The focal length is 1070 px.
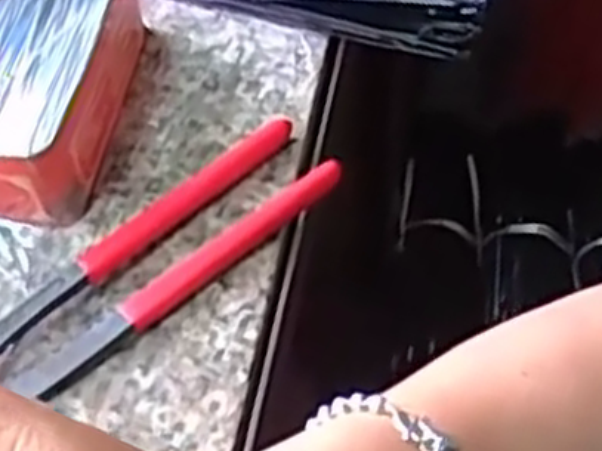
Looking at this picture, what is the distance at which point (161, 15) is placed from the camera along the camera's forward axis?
0.512 metres

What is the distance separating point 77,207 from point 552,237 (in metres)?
0.745

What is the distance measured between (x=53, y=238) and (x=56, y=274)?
18 mm

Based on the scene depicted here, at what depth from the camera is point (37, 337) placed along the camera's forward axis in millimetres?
425

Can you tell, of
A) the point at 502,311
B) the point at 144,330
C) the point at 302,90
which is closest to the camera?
the point at 144,330

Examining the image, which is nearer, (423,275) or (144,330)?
(144,330)

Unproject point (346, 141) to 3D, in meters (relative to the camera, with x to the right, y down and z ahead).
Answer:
(0.047, -0.085, 1.079)

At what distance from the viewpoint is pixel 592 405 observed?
29.9cm

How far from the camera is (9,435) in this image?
0.634 ft

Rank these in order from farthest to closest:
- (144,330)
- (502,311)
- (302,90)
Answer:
(502,311) > (302,90) > (144,330)

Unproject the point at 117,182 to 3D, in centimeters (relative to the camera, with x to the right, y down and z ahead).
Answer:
(-7.6, -1.8, 46.5)

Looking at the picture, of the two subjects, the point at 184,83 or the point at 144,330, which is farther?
the point at 184,83

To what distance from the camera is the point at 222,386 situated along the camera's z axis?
16.16 inches

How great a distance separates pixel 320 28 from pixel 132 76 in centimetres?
8.7

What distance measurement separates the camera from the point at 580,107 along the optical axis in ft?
4.837

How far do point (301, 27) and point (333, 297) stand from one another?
0.655 meters

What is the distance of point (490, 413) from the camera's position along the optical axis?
281mm

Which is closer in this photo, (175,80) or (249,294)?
(249,294)

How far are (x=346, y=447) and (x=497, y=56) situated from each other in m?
1.206

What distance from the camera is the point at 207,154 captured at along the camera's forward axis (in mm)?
471

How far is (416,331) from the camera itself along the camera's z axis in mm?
1137

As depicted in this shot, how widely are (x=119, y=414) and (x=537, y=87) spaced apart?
1128 mm

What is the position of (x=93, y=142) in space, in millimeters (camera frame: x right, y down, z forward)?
(-84, -34, 456)
